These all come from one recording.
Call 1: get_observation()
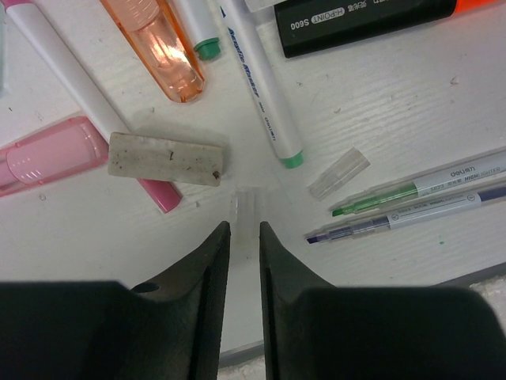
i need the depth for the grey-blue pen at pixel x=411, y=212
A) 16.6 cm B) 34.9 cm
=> A
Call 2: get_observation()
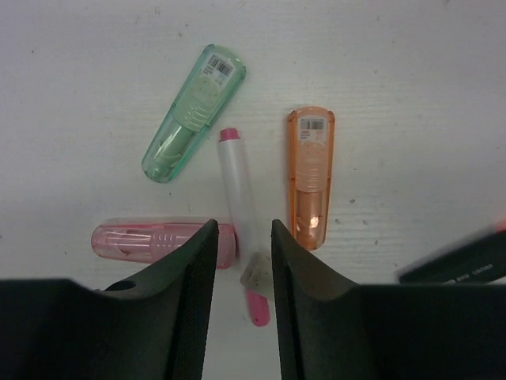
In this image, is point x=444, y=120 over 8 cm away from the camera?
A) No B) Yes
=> B
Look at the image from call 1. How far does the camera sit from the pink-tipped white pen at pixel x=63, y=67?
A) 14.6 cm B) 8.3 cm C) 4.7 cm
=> A
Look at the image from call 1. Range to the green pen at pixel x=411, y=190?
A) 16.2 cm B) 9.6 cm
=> A
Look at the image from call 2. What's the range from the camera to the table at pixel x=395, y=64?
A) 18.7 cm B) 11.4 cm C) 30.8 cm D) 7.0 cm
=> A
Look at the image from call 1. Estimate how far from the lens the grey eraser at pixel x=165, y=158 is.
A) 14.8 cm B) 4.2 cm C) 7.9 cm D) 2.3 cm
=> A
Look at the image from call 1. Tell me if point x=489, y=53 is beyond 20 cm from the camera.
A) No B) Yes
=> A
